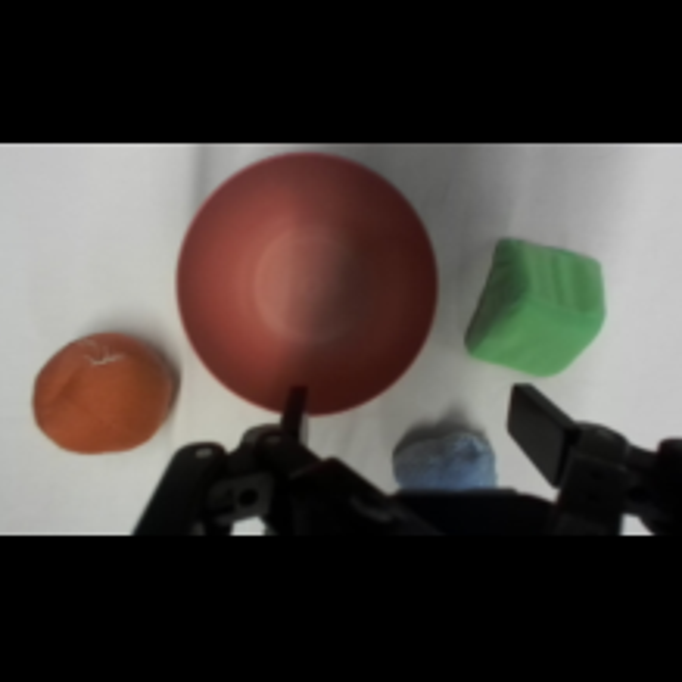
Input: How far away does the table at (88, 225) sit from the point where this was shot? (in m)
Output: 0.305
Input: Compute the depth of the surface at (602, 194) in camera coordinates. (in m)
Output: 0.296
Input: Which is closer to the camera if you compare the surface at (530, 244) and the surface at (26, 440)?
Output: surface at (530, 244)
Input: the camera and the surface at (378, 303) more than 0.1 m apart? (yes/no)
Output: yes
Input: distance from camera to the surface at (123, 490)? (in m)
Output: 0.340
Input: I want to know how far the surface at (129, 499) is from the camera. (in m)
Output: 0.342
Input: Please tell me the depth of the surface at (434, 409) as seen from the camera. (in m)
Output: 0.325
